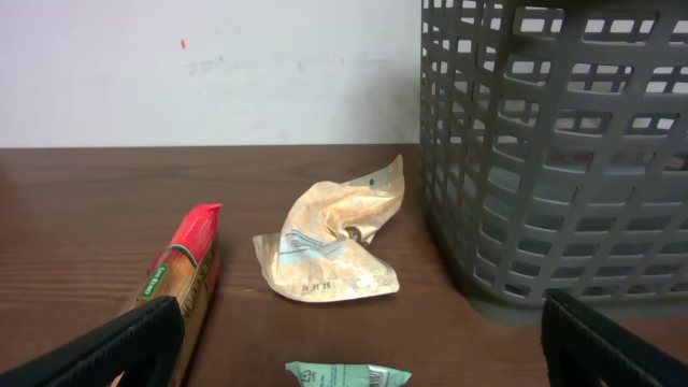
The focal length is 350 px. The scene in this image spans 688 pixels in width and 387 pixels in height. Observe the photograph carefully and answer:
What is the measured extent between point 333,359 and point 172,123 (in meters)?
0.507

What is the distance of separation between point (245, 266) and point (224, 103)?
0.338m

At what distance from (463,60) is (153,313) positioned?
0.786 feet

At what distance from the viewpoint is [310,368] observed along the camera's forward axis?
22.6 cm

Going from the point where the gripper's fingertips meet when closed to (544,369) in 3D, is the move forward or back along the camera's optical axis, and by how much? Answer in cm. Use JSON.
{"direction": "back", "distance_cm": 1.7}

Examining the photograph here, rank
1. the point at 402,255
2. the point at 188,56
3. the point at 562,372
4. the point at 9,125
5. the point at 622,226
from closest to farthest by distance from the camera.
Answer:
the point at 562,372 < the point at 622,226 < the point at 402,255 < the point at 188,56 < the point at 9,125

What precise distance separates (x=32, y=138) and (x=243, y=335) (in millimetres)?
604

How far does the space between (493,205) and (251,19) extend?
0.459 m

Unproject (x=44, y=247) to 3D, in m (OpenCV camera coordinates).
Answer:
(-0.331, 0.059, 0.379)

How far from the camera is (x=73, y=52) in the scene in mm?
539

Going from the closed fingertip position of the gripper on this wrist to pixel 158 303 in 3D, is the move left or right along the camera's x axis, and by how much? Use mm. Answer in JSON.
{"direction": "left", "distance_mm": 45}

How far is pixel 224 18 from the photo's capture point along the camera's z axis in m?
0.523

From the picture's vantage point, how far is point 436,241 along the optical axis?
0.391 meters

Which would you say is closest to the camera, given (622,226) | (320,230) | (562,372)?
(562,372)

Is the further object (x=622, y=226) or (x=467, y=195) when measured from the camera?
(x=467, y=195)

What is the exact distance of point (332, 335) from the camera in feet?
0.940

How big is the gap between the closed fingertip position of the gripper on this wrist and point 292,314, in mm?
227

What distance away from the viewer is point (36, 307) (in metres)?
0.308

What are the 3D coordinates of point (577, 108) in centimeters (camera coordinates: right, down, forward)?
(11.7, -4.3, 17.5)

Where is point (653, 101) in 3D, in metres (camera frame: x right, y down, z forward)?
(0.149, -0.045, 0.167)

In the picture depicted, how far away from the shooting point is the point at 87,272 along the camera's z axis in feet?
1.139

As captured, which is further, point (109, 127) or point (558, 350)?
point (109, 127)

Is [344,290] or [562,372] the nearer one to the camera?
[562,372]

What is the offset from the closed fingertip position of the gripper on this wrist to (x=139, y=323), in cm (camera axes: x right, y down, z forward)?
(-4.4, -0.5, -1.9)

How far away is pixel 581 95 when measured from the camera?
17.0 centimetres

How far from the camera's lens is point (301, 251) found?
0.313m

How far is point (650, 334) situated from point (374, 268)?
0.763 ft
